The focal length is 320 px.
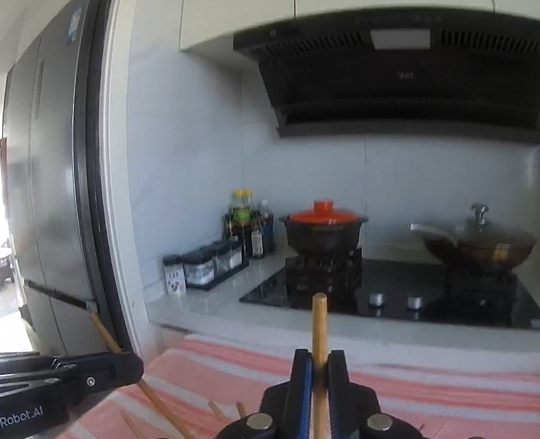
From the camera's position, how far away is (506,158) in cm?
84.7

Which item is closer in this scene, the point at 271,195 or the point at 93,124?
the point at 93,124

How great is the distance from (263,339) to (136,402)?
0.30 metres

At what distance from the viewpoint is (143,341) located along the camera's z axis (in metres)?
0.79

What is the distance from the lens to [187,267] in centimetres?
87.8

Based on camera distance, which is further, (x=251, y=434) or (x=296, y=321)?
(x=296, y=321)

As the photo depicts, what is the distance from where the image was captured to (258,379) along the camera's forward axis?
542mm

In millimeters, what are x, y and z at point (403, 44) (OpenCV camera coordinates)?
(343, -505, 742)

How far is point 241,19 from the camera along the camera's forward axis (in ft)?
2.58

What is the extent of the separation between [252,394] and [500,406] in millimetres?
438

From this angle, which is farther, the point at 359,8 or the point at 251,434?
the point at 359,8

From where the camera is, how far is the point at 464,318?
0.58m

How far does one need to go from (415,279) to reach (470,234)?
243 mm

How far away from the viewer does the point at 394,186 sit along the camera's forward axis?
3.425ft

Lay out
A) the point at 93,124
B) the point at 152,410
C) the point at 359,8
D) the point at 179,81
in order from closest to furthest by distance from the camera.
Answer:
the point at 152,410, the point at 359,8, the point at 93,124, the point at 179,81

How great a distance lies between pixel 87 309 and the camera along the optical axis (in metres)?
0.89

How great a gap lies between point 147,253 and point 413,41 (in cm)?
91.8

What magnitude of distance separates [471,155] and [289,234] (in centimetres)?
66.5

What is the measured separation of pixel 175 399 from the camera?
495 mm

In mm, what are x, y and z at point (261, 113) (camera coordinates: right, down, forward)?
(-44, -420, 1227)

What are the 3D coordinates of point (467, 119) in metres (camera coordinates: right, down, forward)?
(0.588, -0.339, 0.823)

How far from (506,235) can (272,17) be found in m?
0.82

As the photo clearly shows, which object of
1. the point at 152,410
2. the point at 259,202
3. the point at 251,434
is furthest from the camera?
the point at 259,202
